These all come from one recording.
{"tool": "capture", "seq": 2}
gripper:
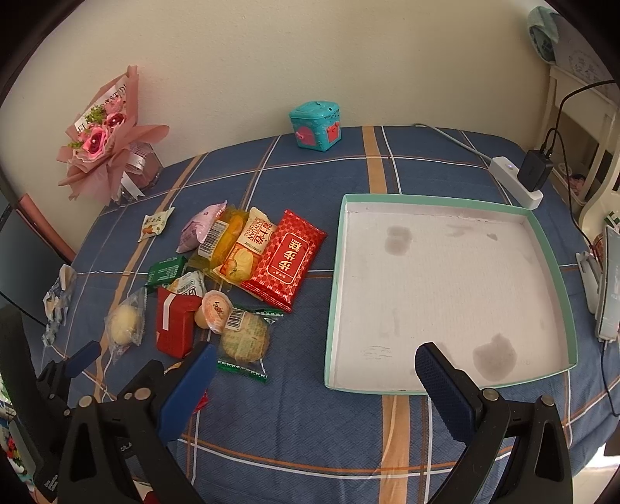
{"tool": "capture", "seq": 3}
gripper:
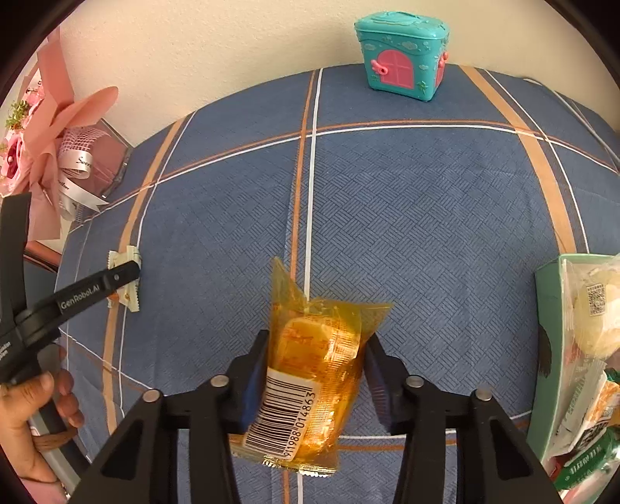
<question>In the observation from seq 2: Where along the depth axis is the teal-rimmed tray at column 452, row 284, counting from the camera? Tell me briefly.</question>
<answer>It's roughly 0.24 m from the lens.</answer>
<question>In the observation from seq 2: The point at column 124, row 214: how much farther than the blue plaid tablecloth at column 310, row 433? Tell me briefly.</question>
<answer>0.29 m.</answer>
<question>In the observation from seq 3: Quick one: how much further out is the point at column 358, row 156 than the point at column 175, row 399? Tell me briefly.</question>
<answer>0.10 m, approximately.</answer>
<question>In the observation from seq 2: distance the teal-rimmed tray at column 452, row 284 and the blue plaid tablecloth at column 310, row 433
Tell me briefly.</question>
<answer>The distance is about 0.21 m.</answer>
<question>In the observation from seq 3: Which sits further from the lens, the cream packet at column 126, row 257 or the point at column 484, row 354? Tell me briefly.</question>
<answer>The cream packet at column 126, row 257 is further.</answer>
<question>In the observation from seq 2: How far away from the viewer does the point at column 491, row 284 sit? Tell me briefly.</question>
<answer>Approximately 0.22 m.</answer>
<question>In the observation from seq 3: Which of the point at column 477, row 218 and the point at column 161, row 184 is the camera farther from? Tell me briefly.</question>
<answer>The point at column 161, row 184 is deeper.</answer>
